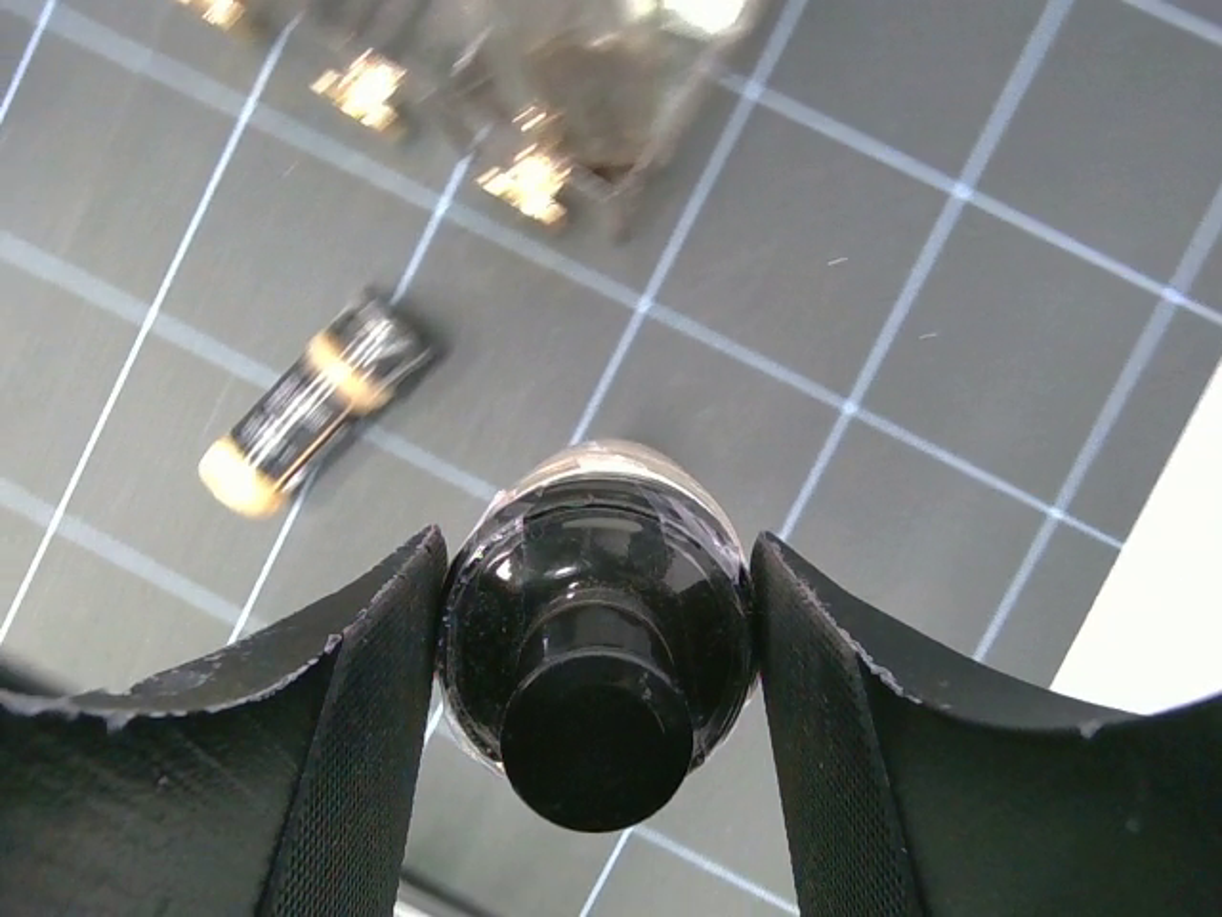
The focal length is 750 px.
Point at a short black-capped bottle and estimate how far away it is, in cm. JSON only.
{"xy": [600, 658], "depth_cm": 9.7}
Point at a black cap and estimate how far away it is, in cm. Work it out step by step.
Location: (596, 730)
Edge pixels: (553, 609), (625, 825)
Apparent size = √((625 − 553)² + (825 − 609)²) = 228 px
Actual size ≈ 3.2 cm
Distance from the camera = focal length × actual size / apparent size = 750 × 3.2 / 228 = 10.5 cm
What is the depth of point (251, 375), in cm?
35.1
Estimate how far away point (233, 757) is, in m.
0.064
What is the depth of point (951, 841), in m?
0.064
